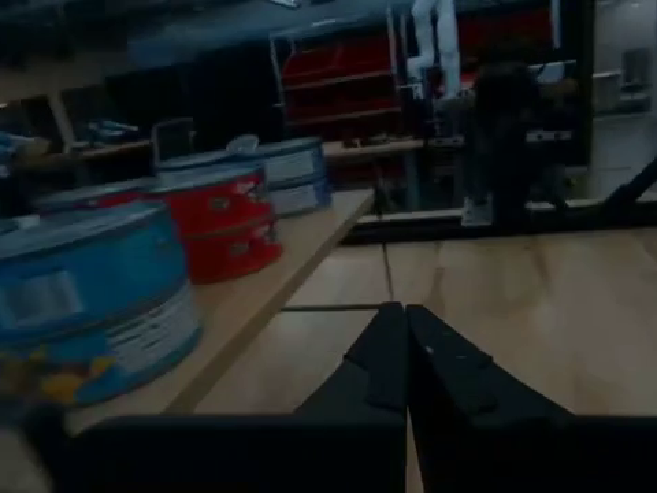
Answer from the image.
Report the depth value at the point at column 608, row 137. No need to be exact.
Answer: 134 inches
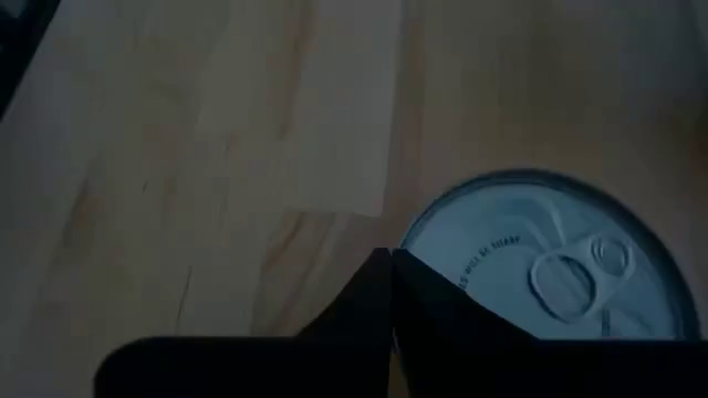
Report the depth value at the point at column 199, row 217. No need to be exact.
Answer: 6 inches
